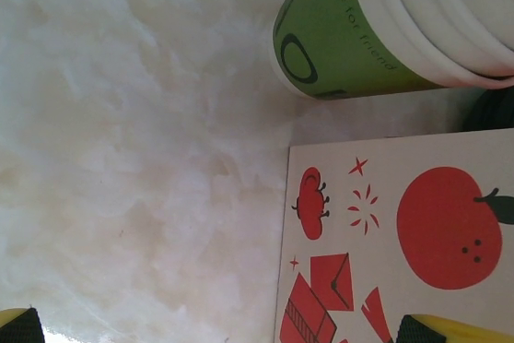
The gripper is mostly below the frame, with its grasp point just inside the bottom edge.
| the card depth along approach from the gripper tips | 4.8 cm. |
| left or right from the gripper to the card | Right. |
